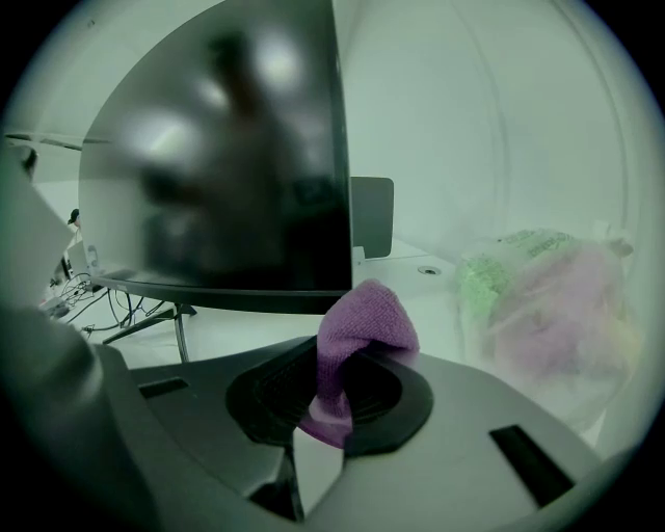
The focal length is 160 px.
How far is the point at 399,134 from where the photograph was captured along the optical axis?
2.238ft

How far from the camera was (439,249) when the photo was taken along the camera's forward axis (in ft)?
1.919

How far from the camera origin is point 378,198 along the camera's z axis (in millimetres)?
432

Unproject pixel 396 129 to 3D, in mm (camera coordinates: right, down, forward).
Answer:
(360, -741, 693)

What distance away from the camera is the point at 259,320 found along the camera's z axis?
23.2cm

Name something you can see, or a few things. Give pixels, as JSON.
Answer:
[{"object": "purple cloth", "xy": [358, 338]}]

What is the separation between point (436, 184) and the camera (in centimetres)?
54.9

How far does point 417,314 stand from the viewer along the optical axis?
240 mm

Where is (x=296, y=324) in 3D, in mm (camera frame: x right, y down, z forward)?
(-55, 99, 229)

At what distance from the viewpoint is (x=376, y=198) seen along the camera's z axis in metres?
0.432

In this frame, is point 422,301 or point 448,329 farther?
point 422,301

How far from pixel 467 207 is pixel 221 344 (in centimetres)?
76.2

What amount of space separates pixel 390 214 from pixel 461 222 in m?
0.295

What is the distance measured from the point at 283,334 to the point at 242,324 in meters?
0.073

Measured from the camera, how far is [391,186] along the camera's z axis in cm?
42.4

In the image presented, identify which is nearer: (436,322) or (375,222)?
(436,322)

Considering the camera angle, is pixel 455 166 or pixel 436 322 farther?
pixel 455 166

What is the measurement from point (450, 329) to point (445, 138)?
717 mm
